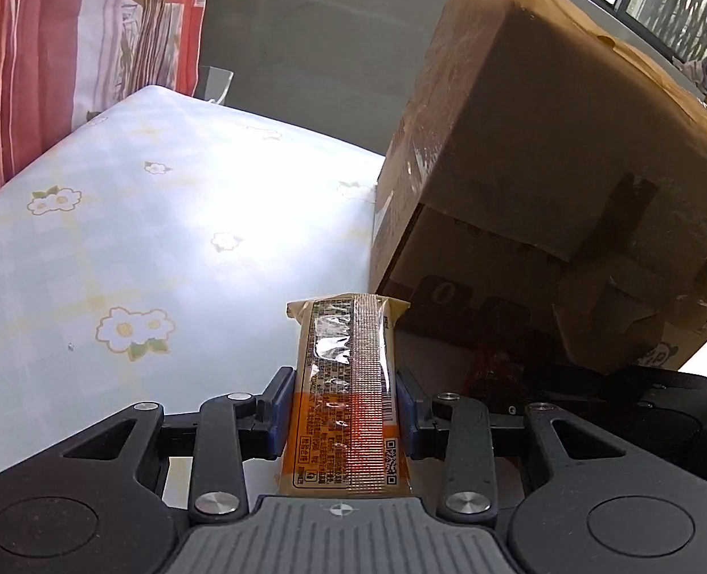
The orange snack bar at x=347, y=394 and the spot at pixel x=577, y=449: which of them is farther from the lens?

orange snack bar at x=347, y=394

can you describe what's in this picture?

a black gripper is holding a small wrapped packet above a table with a light floral cloth, with a big cardboard box on the right and a red and white curtain at the upper left.

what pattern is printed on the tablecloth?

flowers over a pale check

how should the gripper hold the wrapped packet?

gently by its sides, without crushing it

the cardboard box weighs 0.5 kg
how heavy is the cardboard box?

the cardboard box weighs 0.5 kg.

